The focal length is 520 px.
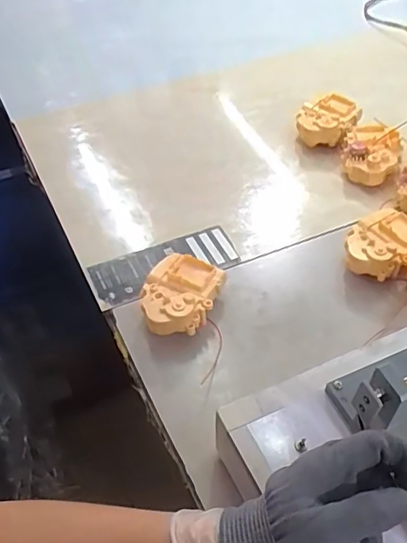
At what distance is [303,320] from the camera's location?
1.817 ft

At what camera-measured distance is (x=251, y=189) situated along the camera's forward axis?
69.8cm

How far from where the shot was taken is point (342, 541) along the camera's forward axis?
256 mm

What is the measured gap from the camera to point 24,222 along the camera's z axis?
94.8 cm

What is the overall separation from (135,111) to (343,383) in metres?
0.605

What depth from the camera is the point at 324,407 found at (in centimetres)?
39.3

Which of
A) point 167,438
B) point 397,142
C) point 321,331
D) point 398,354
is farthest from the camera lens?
point 397,142

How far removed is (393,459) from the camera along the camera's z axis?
28.4 cm

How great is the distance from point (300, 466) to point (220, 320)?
268 millimetres

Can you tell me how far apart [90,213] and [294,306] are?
287 mm

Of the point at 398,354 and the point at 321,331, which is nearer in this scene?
the point at 398,354

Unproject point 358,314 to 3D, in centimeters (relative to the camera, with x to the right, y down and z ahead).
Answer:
(16.8, 4.9, 55.9)

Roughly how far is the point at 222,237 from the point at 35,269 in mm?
499

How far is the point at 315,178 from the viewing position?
0.731 m

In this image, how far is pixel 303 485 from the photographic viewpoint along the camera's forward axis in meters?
0.276

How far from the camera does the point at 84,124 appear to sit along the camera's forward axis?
33.26 inches

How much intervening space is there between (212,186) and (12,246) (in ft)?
1.467

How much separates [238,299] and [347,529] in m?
0.331

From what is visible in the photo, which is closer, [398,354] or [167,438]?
[398,354]

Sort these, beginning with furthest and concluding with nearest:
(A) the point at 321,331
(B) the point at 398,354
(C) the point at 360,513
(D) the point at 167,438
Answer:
(A) the point at 321,331
(D) the point at 167,438
(B) the point at 398,354
(C) the point at 360,513

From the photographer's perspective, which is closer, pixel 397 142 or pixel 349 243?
pixel 349 243

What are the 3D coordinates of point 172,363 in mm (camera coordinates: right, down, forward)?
(-31, 96, 528)

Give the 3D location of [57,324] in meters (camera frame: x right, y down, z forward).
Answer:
(-0.307, 0.123, 1.136)
